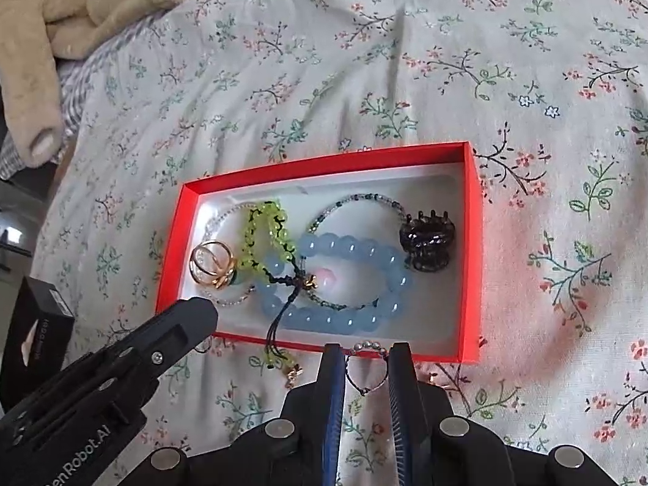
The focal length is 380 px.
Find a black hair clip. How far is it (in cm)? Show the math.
Position in the image: (425, 240)
Edge pixels: (427, 216), (427, 271)
Span in the image = 271 - 216 = 55 px
True span ≈ 2.4 cm
Distance = focal length × true span / span in the image = 380 × 2.4 / 55 = 16.6 cm
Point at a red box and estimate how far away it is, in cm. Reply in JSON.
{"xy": [459, 154], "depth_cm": 16.0}
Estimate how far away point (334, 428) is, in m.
0.083
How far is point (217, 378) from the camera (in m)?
0.237
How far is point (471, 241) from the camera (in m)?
0.147
